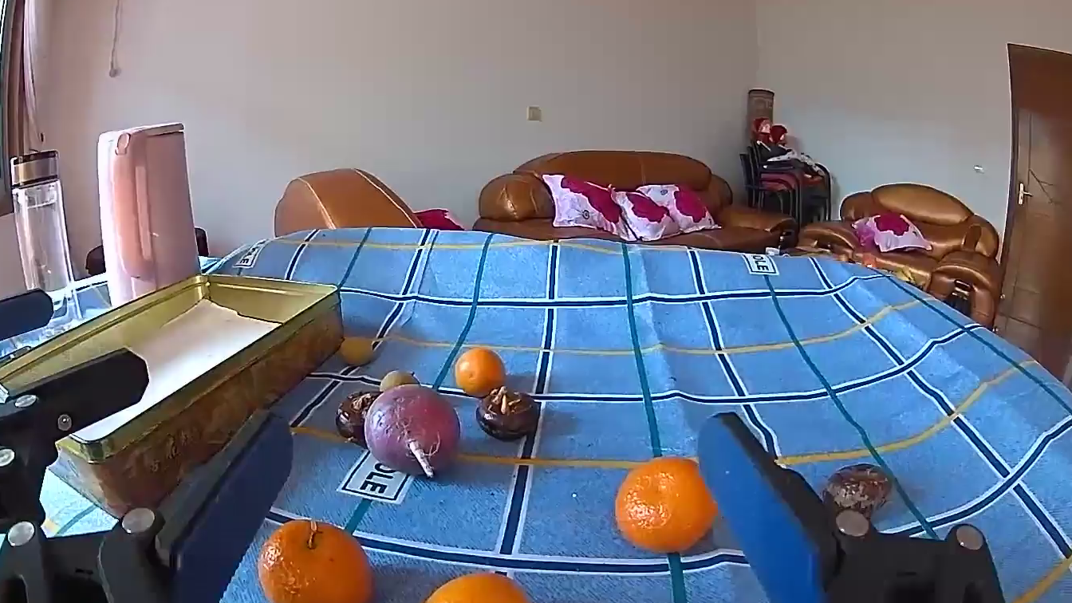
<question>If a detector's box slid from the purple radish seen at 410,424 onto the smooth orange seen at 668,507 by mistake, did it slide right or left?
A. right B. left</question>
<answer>A</answer>
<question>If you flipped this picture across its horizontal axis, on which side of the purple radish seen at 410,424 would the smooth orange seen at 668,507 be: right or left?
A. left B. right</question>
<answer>B</answer>
